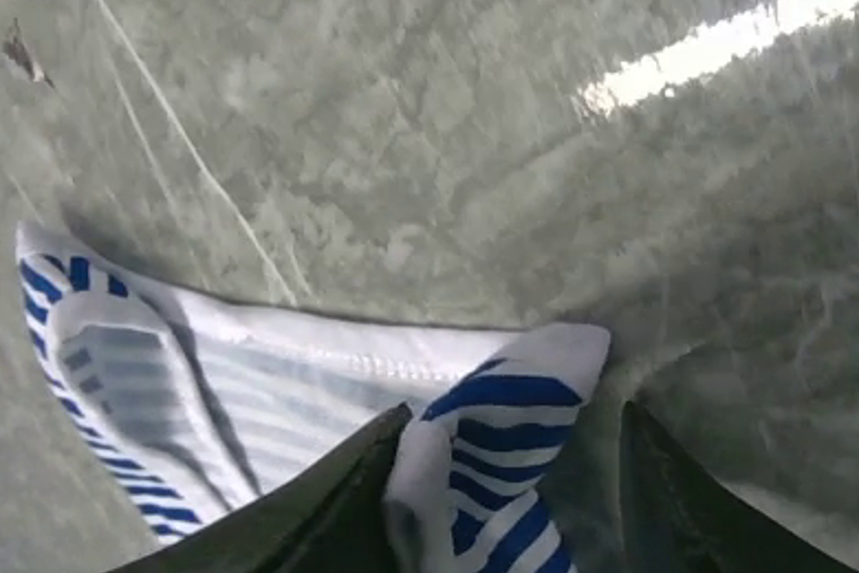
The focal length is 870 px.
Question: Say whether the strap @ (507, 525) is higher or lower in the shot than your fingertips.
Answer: Lower.

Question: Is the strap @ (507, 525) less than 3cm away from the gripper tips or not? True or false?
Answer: True.

